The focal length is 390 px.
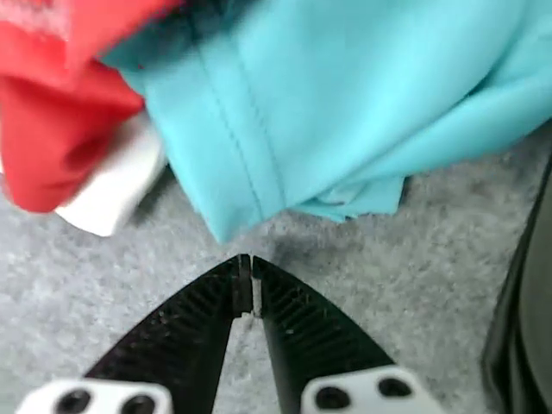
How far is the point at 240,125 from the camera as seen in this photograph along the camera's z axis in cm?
8.6

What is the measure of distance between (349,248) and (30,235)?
0.124m

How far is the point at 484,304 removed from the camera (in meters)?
0.135

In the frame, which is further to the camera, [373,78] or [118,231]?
[118,231]

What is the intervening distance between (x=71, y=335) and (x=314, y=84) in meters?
0.136

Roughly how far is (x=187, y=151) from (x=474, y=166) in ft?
0.325

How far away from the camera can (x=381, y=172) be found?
10.3 centimetres

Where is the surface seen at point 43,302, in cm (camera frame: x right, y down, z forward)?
(-8.8, 4.0, 15.6)

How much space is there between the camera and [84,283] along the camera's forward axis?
154 millimetres

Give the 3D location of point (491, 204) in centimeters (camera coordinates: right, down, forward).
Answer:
(7.6, 0.1, 13.3)

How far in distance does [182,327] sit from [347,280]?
2.64 inches

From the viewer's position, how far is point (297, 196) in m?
0.099

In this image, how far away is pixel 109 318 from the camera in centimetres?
15.2

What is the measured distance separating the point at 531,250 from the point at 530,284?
1.1 cm

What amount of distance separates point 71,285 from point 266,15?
129mm

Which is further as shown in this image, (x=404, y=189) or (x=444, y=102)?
(x=404, y=189)

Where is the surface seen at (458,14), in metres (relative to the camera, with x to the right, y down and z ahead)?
(0.039, -0.038, 0.080)

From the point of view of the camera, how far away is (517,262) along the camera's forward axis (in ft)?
0.428

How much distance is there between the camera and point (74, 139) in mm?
104

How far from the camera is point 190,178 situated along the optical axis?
91 millimetres

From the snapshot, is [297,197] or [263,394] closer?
[297,197]
